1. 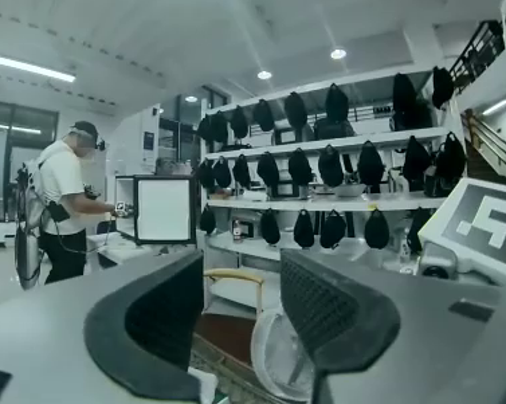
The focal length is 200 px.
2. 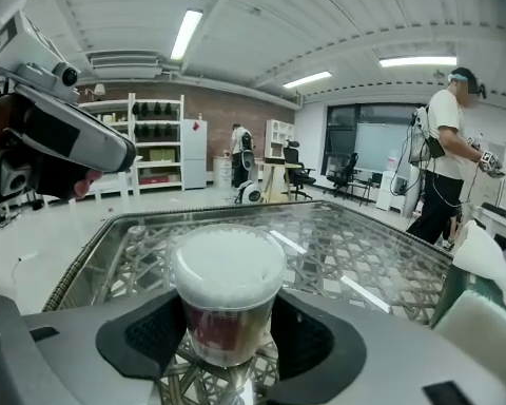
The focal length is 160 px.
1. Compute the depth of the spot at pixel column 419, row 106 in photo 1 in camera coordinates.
0.98 metres.
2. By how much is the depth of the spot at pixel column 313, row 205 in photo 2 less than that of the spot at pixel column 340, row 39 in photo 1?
1.13 metres.
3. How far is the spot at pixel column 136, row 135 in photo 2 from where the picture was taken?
2.35 metres.
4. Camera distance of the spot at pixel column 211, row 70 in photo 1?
2.46 metres.
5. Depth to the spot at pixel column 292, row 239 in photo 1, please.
1.77 metres.
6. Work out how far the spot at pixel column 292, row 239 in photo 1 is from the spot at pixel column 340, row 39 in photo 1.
2.06 metres.
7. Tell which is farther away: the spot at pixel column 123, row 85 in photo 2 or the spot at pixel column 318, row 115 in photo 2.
The spot at pixel column 318, row 115 in photo 2.
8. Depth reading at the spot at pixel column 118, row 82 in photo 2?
2.21 metres.
